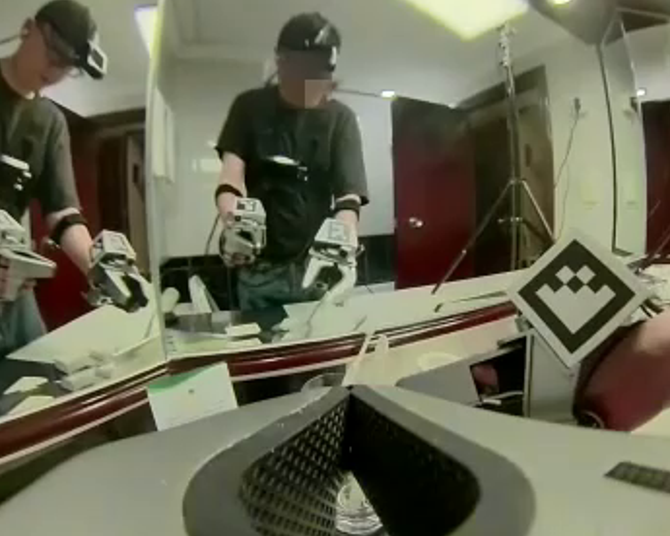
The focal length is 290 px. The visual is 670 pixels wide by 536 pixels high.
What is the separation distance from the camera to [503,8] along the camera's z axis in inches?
27.14

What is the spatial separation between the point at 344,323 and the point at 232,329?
1.048 ft

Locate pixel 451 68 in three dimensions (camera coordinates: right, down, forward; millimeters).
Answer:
(858, -1453, 1770)

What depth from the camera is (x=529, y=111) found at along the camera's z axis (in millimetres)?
1450

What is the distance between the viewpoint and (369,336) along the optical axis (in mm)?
419

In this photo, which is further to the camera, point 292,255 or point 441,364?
point 292,255

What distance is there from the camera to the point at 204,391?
0.304m

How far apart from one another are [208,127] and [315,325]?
4.606 ft

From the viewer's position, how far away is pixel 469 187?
6.691ft

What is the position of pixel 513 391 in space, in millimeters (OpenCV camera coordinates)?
(122, 87, 177)

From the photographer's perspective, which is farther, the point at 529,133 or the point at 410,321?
the point at 529,133

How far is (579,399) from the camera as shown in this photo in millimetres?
139

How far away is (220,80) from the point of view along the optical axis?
59.85 inches

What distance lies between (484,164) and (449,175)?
0.319m

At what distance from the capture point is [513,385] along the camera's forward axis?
0.178 m

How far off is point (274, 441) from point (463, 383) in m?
0.168

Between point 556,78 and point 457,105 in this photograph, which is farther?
point 457,105

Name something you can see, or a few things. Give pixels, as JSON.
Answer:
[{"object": "cup", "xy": [358, 509]}]
